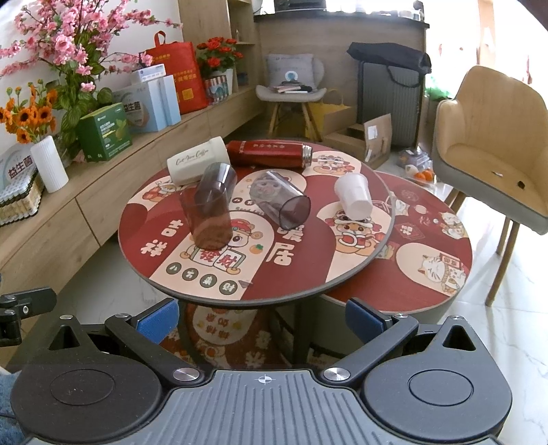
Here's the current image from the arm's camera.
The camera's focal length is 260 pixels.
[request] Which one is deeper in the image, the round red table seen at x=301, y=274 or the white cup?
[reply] white cup
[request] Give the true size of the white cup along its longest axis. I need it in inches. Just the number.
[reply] 3.4
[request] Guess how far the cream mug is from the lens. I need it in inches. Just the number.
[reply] 20.5
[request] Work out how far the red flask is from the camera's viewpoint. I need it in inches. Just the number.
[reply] 21.8
